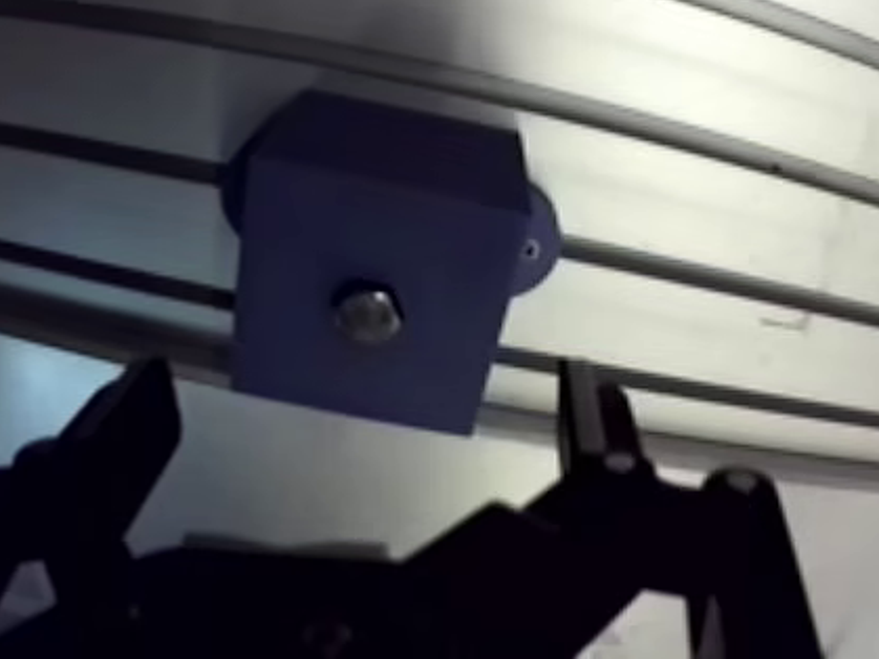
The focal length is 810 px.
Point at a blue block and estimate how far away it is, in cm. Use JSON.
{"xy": [384, 185], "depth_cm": 20.1}
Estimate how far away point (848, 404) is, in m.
0.325
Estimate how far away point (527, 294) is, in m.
0.295
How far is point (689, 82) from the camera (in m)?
0.259
